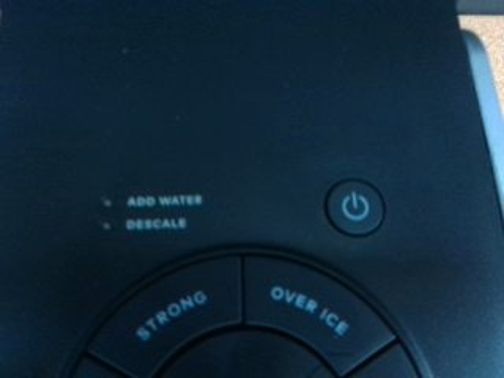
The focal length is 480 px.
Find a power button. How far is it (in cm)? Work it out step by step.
Pixel: (356, 208)
Edges: (328, 208), (383, 208)
Size in pixels = 383 − 328 = 55 px
Physical size ≈ 1.1 cm
Distance = focal length × physical size ÷ size in pixels = 480 × 1.1 ÷ 55 = 9.6 cm
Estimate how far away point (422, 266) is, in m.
0.095
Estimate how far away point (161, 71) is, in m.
0.107
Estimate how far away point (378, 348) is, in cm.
8.9
